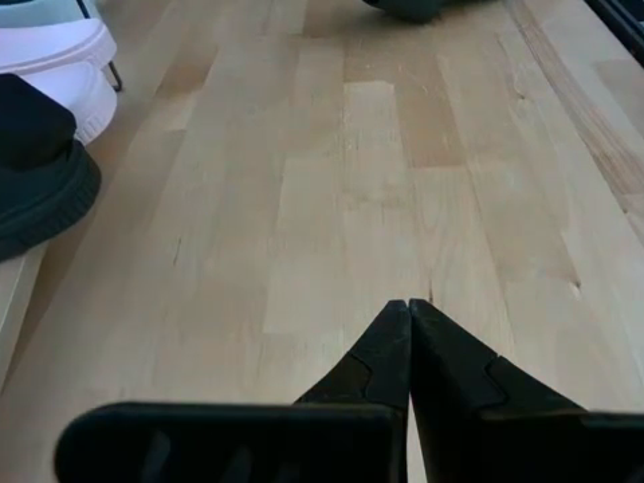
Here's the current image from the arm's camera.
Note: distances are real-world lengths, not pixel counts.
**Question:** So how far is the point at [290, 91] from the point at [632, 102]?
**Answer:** 305 mm or so.

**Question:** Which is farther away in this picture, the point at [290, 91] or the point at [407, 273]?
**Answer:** The more distant is the point at [290, 91].

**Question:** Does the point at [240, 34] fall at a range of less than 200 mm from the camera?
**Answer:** No

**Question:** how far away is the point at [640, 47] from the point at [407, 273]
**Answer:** Roughly 362 mm.

